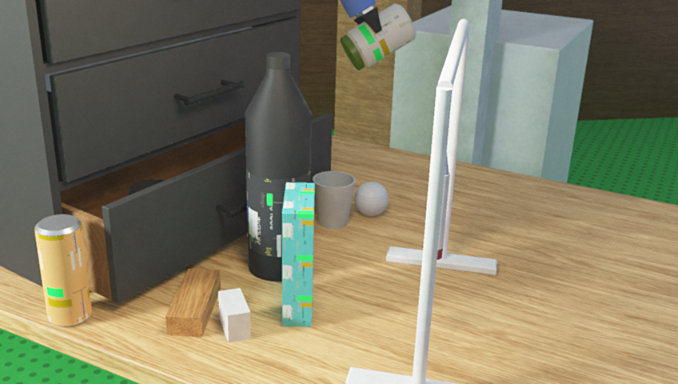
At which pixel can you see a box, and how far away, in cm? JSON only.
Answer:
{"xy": [297, 254], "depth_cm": 92.1}

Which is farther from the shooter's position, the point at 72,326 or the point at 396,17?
the point at 396,17

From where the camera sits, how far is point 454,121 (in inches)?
40.47

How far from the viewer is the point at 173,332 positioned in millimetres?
936

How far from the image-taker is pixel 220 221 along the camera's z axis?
1.104m

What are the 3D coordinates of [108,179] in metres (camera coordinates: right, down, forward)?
(-0.349, -0.019, 1.150)

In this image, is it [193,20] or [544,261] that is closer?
[193,20]

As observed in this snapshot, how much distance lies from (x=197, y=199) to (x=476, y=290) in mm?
407

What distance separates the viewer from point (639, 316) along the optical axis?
1.010 meters

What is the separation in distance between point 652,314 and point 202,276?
60.2 cm

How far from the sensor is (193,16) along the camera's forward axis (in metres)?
1.055

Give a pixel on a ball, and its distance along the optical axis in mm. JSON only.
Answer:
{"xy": [371, 198], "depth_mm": 1234}

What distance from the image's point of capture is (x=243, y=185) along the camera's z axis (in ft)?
3.699

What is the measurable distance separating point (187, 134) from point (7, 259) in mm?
304

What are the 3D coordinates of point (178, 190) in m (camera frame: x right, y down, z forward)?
(-0.214, -0.003, 1.014)

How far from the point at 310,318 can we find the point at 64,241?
312 millimetres

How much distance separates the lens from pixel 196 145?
4.239 feet

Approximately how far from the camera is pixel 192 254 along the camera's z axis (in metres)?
1.070

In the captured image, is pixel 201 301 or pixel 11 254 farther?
pixel 11 254
